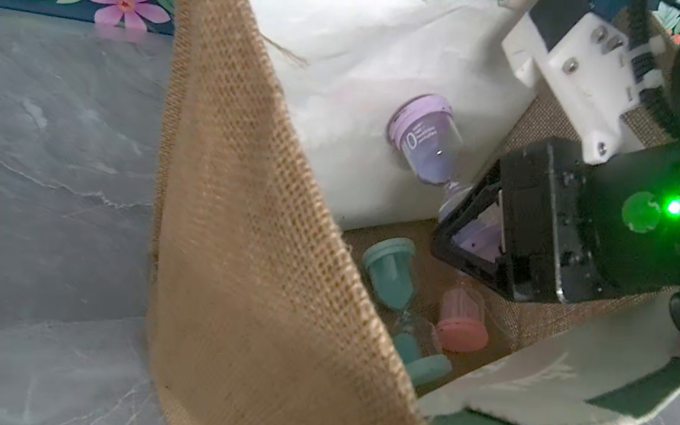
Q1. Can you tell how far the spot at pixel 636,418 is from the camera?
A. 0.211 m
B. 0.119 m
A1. B

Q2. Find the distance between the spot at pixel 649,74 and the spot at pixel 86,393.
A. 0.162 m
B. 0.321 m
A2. B

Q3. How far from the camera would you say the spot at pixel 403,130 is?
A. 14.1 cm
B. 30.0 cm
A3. B

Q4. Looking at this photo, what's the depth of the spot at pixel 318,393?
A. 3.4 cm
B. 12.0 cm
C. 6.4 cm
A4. B

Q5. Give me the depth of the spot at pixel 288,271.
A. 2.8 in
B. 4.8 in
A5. B

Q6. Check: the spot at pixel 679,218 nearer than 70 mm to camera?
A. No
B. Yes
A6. A

